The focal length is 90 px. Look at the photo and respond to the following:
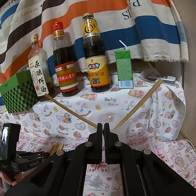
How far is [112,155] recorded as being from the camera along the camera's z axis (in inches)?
2.59

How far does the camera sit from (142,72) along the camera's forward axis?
1.001ft

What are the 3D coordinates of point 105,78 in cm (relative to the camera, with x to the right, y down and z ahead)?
(2.1, -5.4, 25.1)

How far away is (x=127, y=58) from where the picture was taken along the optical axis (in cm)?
21.8

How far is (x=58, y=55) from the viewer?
24.5 cm

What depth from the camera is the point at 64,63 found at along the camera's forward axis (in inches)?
9.85

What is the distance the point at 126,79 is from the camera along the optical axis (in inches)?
9.55

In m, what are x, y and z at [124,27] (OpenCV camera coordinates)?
(0.082, -0.234, 0.227)

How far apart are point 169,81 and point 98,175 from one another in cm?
32.4

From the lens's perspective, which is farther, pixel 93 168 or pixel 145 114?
pixel 145 114

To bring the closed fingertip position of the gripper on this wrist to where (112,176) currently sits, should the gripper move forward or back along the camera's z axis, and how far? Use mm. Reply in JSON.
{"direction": "forward", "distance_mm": 24}

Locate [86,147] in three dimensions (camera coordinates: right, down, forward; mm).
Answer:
(-10, 42, 71)

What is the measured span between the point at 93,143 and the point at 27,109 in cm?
29.8

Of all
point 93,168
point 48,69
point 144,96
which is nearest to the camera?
point 144,96

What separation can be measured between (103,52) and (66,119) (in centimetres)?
23.3

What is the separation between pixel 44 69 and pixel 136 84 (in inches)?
12.25

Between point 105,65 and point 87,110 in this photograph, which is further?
point 87,110

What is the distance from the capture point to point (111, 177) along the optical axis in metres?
0.151

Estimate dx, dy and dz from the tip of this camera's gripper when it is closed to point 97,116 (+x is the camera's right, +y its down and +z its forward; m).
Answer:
(-0.009, 0.009, 0.121)

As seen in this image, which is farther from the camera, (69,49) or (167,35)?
(69,49)

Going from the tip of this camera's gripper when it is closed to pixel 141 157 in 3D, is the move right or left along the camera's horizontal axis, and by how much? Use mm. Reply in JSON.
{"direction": "right", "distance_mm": 28}

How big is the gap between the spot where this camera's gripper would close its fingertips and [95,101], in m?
0.131

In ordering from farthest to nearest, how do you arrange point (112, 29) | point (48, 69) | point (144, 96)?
point (48, 69) → point (112, 29) → point (144, 96)

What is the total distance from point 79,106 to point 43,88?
0.482 feet

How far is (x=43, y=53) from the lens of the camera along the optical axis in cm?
25.9

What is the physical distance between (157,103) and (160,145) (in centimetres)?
12.6

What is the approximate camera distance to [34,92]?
0.973 ft
